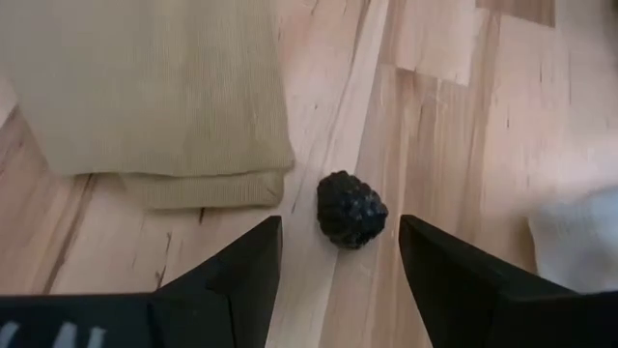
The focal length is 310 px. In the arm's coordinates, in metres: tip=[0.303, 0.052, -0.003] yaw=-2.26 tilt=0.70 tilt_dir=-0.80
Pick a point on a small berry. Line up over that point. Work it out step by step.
Small berry: at (352, 210)
Where the gripper would land: (345, 228)
Offset right in the image ≈ 0.000 m
Offset up in the image ≈ 0.004 m
Image right, in the arm's axes = (cos(yaw), sin(yaw)) = (cos(-2.26), sin(-2.26)) = (-0.636, -0.772)
Image up, in the arm's axes = (-sin(yaw), cos(yaw)) = (0.772, -0.636)
Move = offset right × image right + offset up × image up = 0.000 × (-0.636, -0.772) + 0.004 × (0.772, -0.636) = (0.003, -0.003) m
Target = tip + move = (0.303, 0.052) + (0.003, -0.003) = (0.306, 0.049) m
Length of the move = √(0.003² + (-0.003)²) = 0.004 m
Lined up before moving (within 0.02 m)? 0.004 < 0.02, so yes
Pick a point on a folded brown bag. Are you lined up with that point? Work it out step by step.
Folded brown bag: at (146, 88)
Where the gripper would land: (345, 228)
Offset right in the image ≈ -0.075 m
Offset up in the image ≈ 0.051 m
Image right, in the arm's axes = (cos(yaw), sin(yaw)) = (cos(-2.26), sin(-2.26)) = (-0.636, -0.772)
Image up, in the arm's axes = (-sin(yaw), cos(yaw)) = (0.772, -0.636)
Move = offset right × image right + offset up × image up = -0.075 × (-0.636, -0.772) + 0.051 × (0.772, -0.636) = (0.087, 0.025) m
Target = tip + move = (0.303, 0.052) + (0.087, 0.025) = (0.390, 0.077) m
Length of the move = √(0.087² + 0.025²) = 0.091 m
Lined up (within 0.02 m)? 0.091 ≥ 0.02, so no
